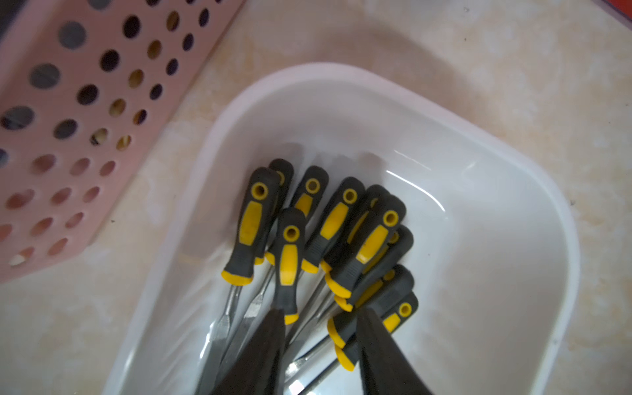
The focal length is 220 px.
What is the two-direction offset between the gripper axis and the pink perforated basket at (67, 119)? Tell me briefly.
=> Move 93 millimetres left and 74 millimetres up.
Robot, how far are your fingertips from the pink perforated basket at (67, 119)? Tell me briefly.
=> 121 millimetres, roughly.
